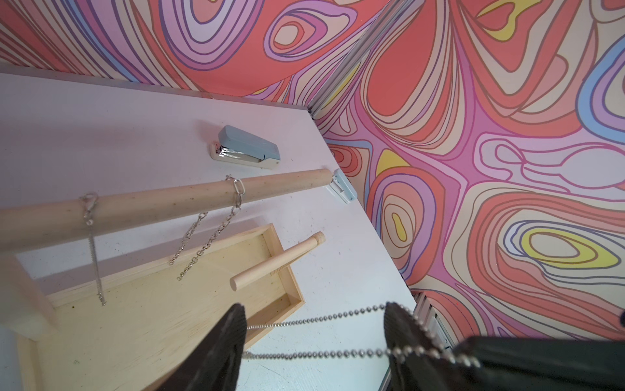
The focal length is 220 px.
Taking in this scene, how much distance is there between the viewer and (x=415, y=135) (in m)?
0.653

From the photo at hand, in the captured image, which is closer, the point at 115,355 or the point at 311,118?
the point at 115,355

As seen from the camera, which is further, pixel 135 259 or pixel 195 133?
pixel 195 133

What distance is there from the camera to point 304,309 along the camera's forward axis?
1.390 feet

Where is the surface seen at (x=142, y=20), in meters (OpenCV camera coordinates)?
(-0.287, -0.271, 0.366)

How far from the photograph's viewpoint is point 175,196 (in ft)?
0.418

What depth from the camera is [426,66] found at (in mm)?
605

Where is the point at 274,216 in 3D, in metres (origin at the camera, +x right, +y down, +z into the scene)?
(-0.086, 0.050, 0.481)

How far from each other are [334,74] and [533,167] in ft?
1.986

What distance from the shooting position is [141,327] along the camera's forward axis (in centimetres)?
26.9

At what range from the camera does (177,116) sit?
44.1cm

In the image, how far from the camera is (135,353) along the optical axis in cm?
25.6

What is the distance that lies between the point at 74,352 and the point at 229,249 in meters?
0.197

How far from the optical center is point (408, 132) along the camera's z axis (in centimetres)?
66.6

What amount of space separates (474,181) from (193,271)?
67.7cm

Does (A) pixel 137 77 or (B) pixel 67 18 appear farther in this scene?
(A) pixel 137 77

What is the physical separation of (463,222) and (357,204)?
300 millimetres

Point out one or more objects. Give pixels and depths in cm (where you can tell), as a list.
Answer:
- thin chain [92,243]
- blue stapler [247,147]: 45.5 cm
- link chain [238,204]
- top bar [152,206]: 11.8 cm
- table [102,135]: 34.0 cm
- bead necklace [321,354]
